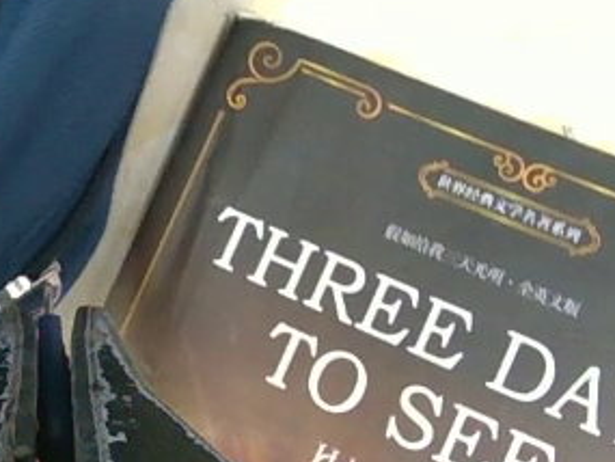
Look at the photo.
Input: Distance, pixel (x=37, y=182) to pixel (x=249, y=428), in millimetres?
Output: 80
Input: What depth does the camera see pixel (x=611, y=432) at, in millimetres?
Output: 214
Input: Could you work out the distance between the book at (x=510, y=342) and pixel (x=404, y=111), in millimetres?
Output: 55
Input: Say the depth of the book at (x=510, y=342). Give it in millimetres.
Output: 216
